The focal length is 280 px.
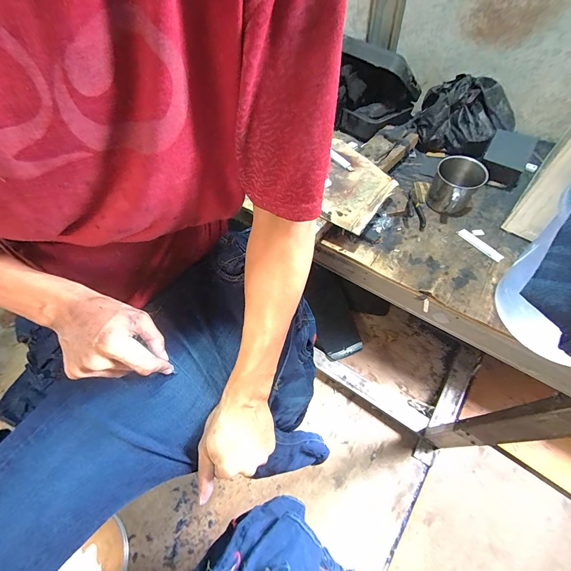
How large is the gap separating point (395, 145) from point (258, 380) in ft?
1.777

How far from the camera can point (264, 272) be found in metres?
0.333

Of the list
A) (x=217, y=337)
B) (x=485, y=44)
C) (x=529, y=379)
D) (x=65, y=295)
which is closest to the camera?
(x=65, y=295)

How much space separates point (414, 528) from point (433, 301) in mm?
953

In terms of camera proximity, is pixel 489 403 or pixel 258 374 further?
pixel 489 403

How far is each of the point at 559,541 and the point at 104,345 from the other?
145.9cm

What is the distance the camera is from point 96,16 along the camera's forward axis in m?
0.146

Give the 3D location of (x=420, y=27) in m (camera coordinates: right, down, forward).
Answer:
(0.325, -0.624, 0.686)

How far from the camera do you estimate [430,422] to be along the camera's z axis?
104.6 centimetres

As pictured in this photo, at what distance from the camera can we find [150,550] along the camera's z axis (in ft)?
3.260

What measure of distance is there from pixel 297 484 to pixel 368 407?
1.269 ft

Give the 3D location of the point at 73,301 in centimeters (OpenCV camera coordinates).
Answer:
(-24.0, 1.8, 32.1)

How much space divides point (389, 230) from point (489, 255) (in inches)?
6.70

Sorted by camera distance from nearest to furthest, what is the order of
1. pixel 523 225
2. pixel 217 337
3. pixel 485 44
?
pixel 217 337 → pixel 523 225 → pixel 485 44

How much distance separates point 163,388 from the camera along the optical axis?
0.376m

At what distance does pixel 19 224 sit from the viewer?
24.3cm

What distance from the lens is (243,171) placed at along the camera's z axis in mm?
269

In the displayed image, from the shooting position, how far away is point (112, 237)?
0.288 meters

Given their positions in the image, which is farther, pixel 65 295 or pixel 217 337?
pixel 217 337

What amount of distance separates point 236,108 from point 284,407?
0.405m

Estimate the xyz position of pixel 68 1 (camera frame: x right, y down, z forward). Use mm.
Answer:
(-105, -138, 138)

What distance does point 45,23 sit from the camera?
14.1 cm

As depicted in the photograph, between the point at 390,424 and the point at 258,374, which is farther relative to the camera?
the point at 390,424
